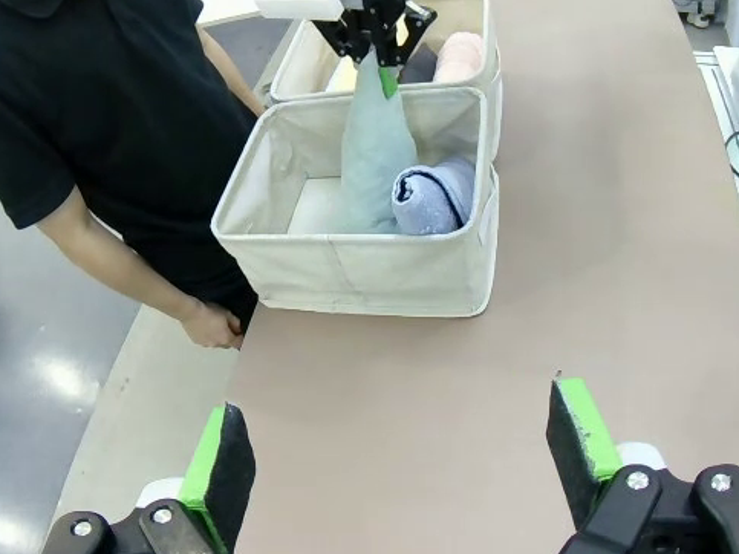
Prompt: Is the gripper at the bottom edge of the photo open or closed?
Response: The gripper at the bottom edge is open.

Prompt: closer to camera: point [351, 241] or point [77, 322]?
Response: point [351, 241]

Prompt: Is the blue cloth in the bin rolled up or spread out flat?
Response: Rolled up.

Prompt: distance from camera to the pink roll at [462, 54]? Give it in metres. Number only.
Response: 0.73

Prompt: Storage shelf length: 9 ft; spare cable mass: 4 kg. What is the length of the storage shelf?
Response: 9 ft

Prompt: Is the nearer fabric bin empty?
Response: No, it isn't empty.

